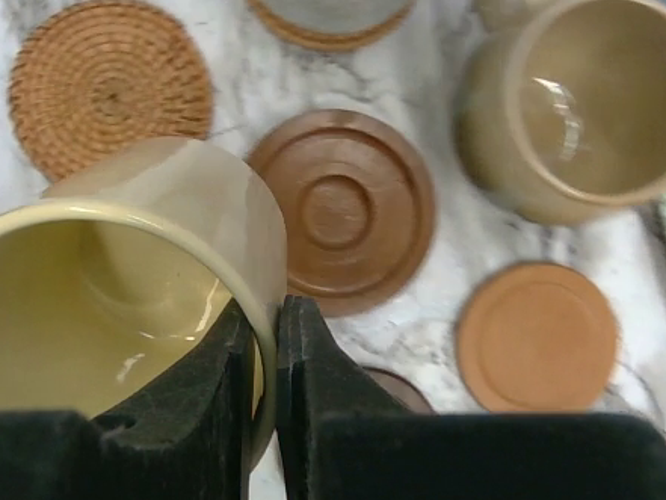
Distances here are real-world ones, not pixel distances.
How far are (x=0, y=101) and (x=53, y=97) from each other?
3.1 cm

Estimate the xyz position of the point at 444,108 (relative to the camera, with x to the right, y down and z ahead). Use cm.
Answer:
(6.1, -7.8, 32.6)

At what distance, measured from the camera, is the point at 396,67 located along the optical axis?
0.323 m

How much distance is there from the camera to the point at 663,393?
345 millimetres

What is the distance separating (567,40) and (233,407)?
0.253 m

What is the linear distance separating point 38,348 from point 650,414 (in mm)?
325

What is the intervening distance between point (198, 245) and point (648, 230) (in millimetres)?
301

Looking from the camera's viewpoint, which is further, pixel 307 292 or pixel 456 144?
pixel 307 292

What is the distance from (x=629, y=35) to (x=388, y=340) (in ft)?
0.609

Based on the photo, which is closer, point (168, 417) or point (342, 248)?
point (168, 417)

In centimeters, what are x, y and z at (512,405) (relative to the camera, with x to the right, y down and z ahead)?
(9.7, 8.4, 33.1)

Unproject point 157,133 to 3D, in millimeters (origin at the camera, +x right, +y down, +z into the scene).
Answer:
(-93, -62, 308)

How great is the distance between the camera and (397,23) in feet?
1.043

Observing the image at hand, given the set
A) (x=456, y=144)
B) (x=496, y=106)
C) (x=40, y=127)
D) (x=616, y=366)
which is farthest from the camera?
(x=616, y=366)

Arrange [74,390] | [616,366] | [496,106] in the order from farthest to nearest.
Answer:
[616,366], [496,106], [74,390]

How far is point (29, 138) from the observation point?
11.92 inches

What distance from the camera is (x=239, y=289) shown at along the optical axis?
0.391 feet

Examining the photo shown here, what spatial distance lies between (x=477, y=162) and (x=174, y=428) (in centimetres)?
21.5

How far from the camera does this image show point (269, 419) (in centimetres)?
11.6

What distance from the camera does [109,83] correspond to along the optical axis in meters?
0.305

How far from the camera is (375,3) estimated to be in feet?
0.847

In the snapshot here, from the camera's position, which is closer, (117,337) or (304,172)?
(117,337)

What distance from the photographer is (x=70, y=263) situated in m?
0.175
